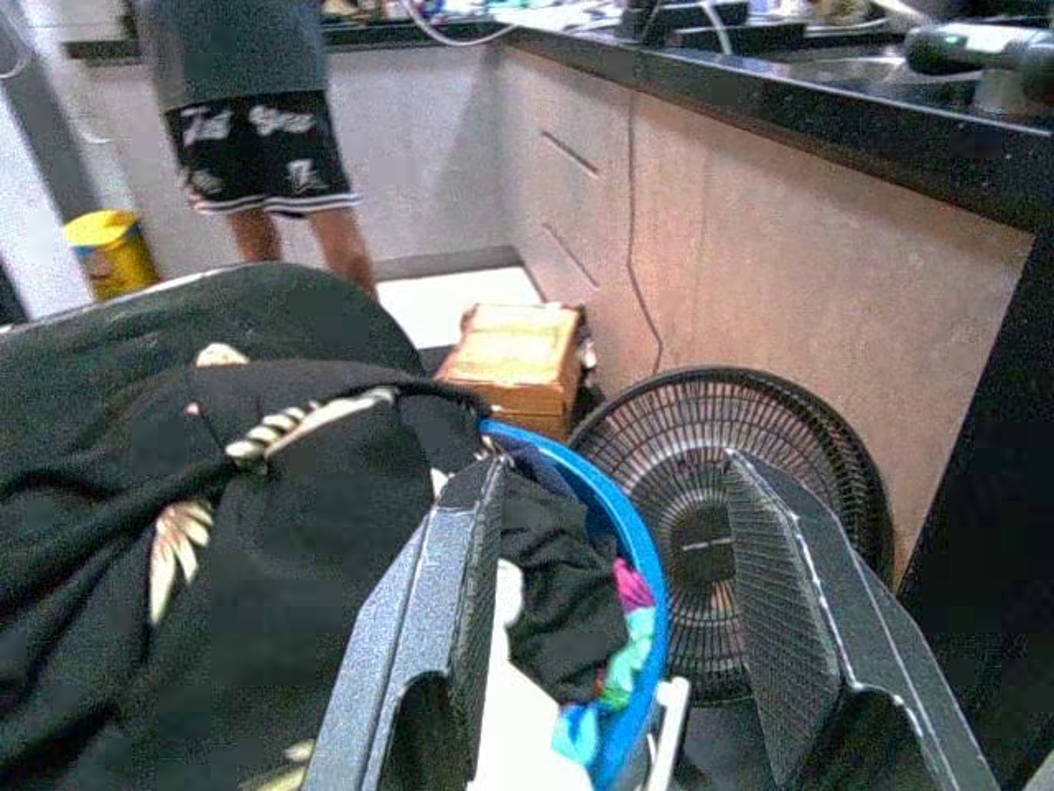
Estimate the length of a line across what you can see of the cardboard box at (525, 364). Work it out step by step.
True size ≈ 24.9 cm
Opposite edges: (455, 349), (580, 376)
Apparent size = sqrt((580 - 455)^2 + (376 - 349)^2) = 128 px
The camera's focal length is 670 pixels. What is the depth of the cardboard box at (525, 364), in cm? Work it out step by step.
Depth = focal length * true size / apparent size = 670 * 24.9 / 128 = 130.3 cm
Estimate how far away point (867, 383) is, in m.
0.62
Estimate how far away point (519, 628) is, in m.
0.28
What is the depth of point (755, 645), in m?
0.09
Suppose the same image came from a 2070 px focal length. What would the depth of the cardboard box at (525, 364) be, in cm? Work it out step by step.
Depth = focal length * true size / apparent size = 2070 * 24.9 / 128 = 402.7 cm
